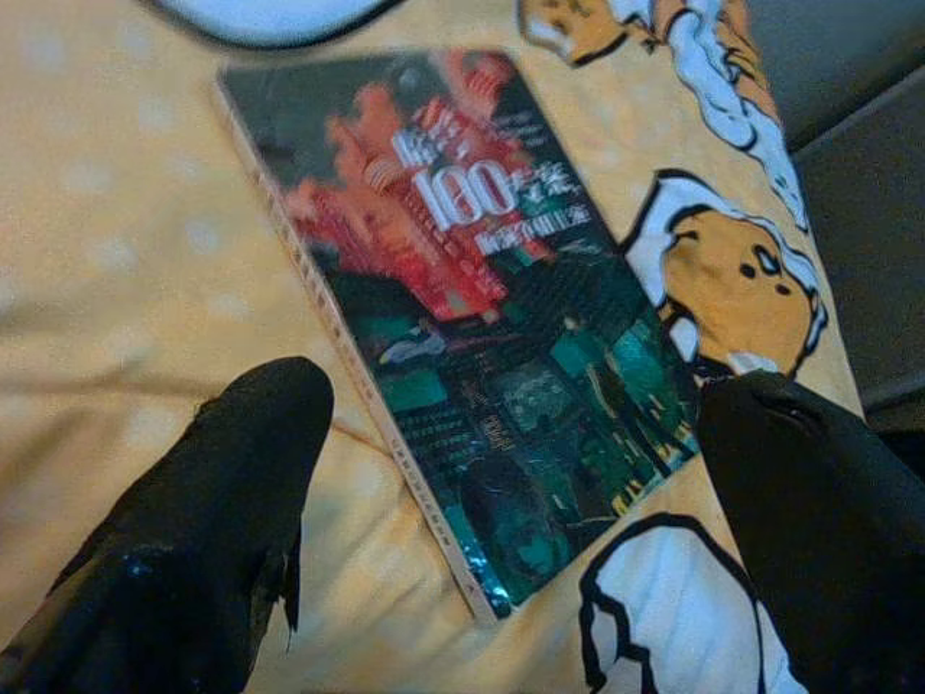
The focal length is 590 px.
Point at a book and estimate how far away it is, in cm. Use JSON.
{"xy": [493, 324], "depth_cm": 21.8}
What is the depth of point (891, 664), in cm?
6.1
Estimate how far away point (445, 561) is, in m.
0.182
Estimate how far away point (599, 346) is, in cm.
24.1
